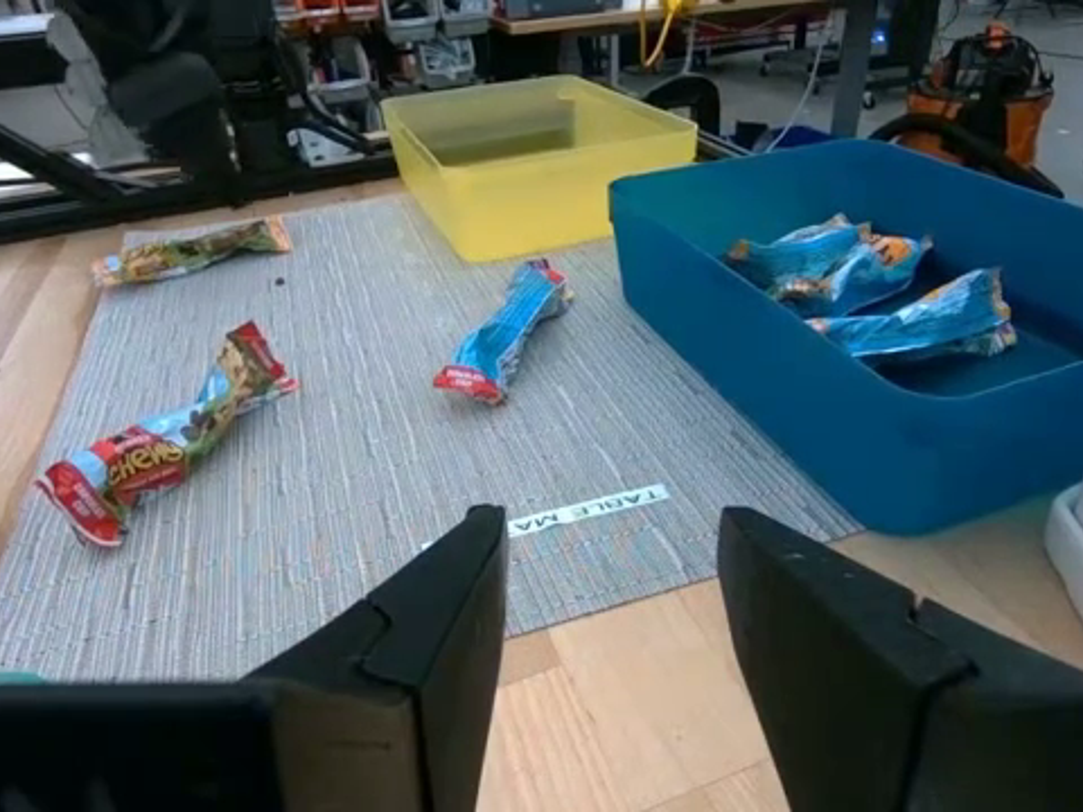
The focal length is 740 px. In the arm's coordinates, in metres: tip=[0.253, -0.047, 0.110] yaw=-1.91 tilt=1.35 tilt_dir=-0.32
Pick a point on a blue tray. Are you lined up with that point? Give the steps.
Blue tray: at (930, 440)
Where the gripper would land, going straight down: below the image
Error right in the image: about 0.108 m
Error up in the image: about 0.111 m
Image right, in the arm's axes = (cos(yaw), sin(yaw)) = (cos(-1.91), sin(-1.91)) = (-0.333, -0.943)
Image up, in the arm's axes = (-sin(yaw), cos(yaw)) = (0.943, -0.333)
Move = error right * image right + error up * image up = 0.108 * (-0.333, -0.943) + 0.111 * (0.943, -0.333) = (0.069, -0.139) m
Target = tip + move = (0.253, -0.047) + (0.069, -0.139) = (0.322, -0.186) m
Distance to move = sqrt(0.069^2 + (-0.139)^2) = 0.155 m
Lined up (within 0.02 m)? 0.155 >= 0.02, so no
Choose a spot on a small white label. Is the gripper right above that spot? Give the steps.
Small white label: at (648, 495)
Where the gripper would land, going straight down: below the image
Error right in the image: about 0.022 m
Error up in the image: about 0.148 m
Image right, in the arm's axes = (cos(yaw), sin(yaw)) = (cos(-1.91), sin(-1.91)) = (-0.333, -0.943)
Image up, in the arm's axes = (-sin(yaw), cos(yaw)) = (0.943, -0.333)
Move = error right * image right + error up * image up = 0.022 * (-0.333, -0.943) + 0.148 * (0.943, -0.333) = (0.132, -0.070) m
Target = tip + move = (0.253, -0.047) + (0.132, -0.070) = (0.385, -0.117) m
Distance to move = sqrt(0.132^2 + (-0.070)^2) = 0.149 m
Lined up (within 0.02 m)? 0.149 >= 0.02, so no
